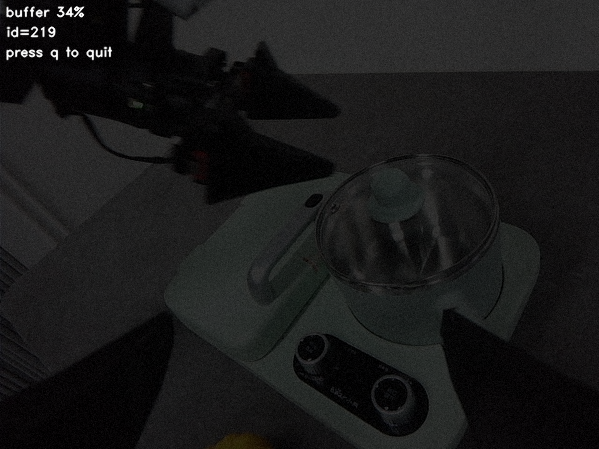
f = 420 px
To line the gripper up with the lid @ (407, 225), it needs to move 8 cm to the right.
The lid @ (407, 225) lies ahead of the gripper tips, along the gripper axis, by 22 cm.
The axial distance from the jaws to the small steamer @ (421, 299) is 18 cm.
